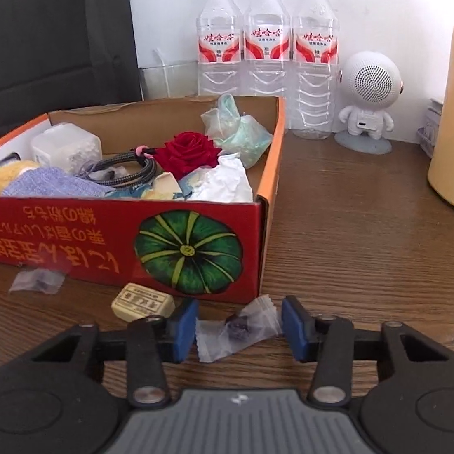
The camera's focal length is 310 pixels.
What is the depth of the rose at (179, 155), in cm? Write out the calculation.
Actual span ≈ 5.3 cm
Edges: (159, 164), (213, 143)
Span in pixels = √((213 - 159)² + (164 - 143)²) = 58 px
Depth = focal length × actual span / span in pixels = 310 × 5.3 / 58 = 28.3 cm
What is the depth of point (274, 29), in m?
0.318
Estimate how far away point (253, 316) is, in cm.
16.3
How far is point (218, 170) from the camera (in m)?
0.234
